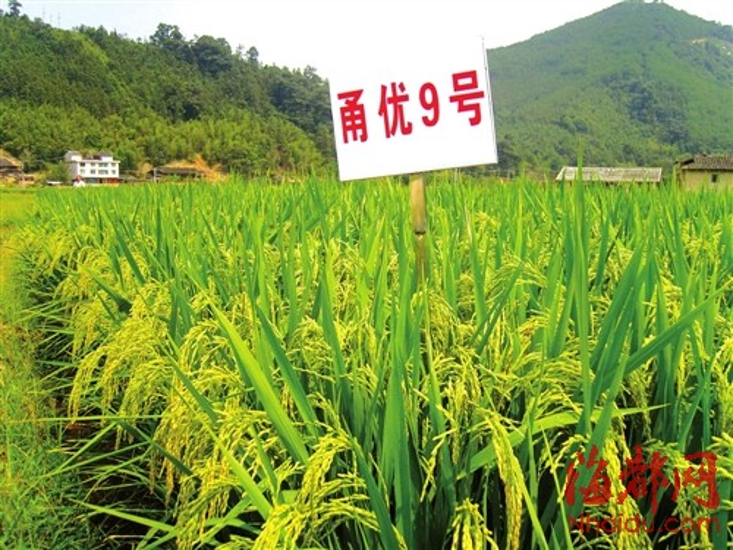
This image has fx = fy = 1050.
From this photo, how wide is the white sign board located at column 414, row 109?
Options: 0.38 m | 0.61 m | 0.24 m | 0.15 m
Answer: 0.61 m
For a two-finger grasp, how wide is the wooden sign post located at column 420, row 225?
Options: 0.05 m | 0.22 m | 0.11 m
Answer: 0.05 m
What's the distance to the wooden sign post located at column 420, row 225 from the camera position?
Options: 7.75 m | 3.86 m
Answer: 3.86 m
